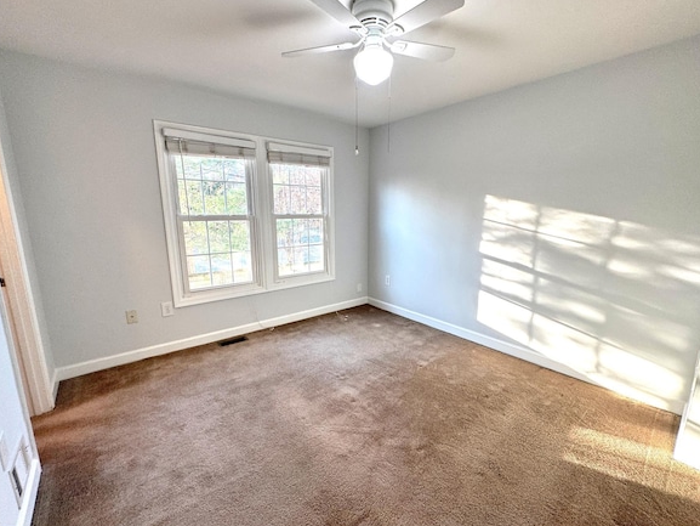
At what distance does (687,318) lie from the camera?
77.2 inches

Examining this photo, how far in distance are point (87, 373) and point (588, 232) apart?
4.17m

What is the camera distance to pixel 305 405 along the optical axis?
87.5 inches

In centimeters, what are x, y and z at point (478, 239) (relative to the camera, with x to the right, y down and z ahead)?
(129, -23, 308)

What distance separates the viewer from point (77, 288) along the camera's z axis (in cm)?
259

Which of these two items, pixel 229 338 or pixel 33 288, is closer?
pixel 33 288

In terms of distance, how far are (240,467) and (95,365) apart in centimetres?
184

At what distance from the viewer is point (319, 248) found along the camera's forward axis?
13.1 feet

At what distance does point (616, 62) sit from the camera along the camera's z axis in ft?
6.96

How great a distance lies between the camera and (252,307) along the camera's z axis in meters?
3.52

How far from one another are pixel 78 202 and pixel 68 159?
31cm

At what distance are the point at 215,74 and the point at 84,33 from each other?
803 mm

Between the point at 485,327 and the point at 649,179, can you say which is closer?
the point at 649,179

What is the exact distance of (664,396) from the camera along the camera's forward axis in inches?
81.9

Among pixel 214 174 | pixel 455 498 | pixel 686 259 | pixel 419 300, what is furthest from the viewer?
pixel 419 300

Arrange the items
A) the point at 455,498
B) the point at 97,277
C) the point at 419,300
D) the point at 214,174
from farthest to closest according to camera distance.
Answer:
the point at 419,300
the point at 214,174
the point at 97,277
the point at 455,498

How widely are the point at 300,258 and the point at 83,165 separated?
207 centimetres

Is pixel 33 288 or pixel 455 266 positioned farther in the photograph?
pixel 455 266

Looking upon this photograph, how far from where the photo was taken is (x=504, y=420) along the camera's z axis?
78.7 inches

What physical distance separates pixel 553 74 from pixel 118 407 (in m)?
4.04

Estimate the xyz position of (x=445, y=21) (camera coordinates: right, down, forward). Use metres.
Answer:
(0.55, -1.37, 1.79)

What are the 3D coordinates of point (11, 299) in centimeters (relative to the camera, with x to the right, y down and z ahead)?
(-210, 23, 206)

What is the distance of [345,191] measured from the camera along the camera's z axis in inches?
160
